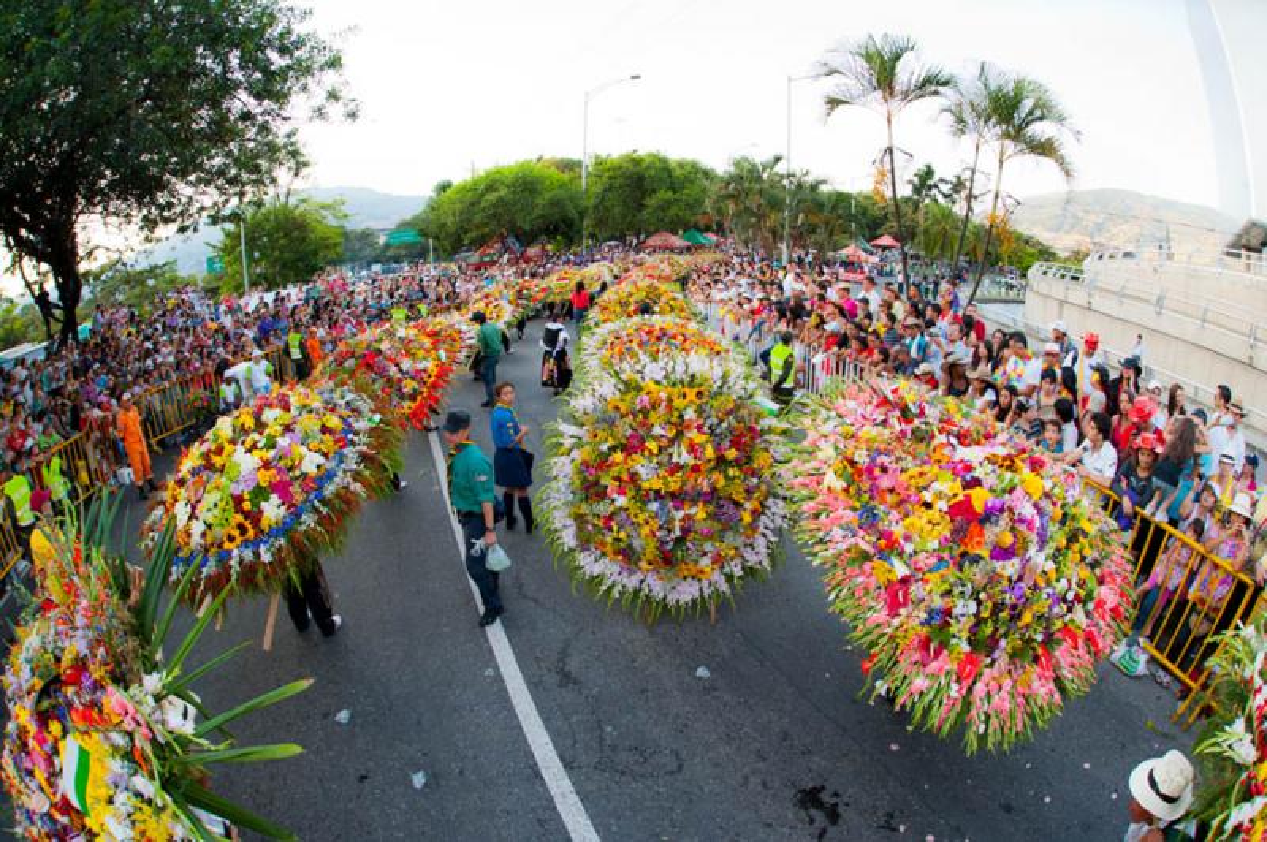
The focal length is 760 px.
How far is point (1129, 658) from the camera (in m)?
5.86
